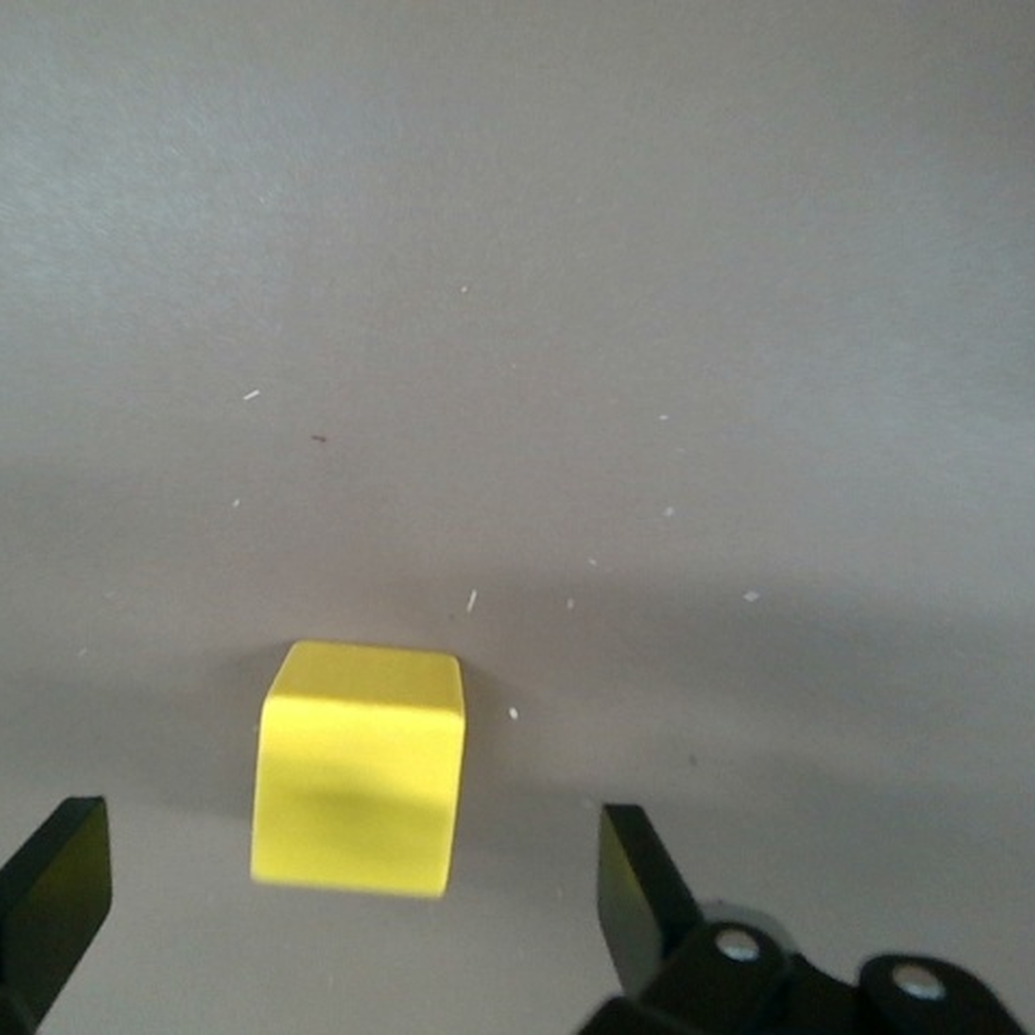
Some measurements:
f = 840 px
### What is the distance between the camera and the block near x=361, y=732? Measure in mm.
204 millimeters

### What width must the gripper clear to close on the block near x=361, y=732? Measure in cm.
4.9 centimeters

